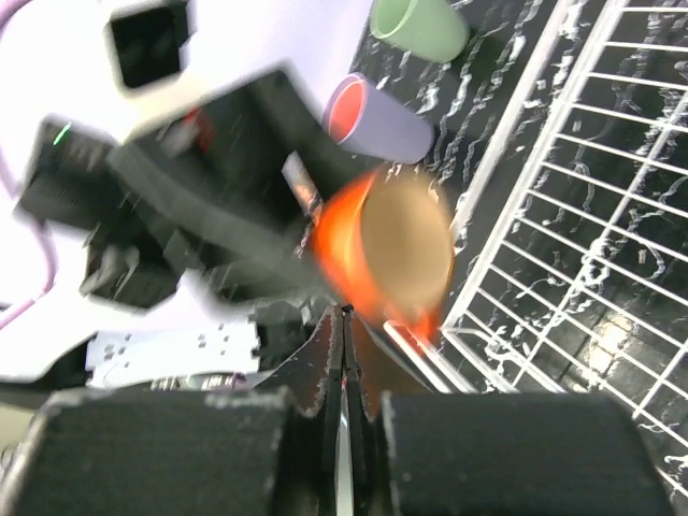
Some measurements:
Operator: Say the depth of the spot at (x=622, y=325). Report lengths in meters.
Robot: About 0.345m
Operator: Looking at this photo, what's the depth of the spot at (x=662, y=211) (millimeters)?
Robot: About 334mm
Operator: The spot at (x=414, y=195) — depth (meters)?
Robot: About 0.195m
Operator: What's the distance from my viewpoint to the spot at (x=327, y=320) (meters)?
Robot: About 0.128m
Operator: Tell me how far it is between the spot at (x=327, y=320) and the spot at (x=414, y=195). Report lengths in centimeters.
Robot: About 9.1cm
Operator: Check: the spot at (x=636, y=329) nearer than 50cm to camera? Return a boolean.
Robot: True
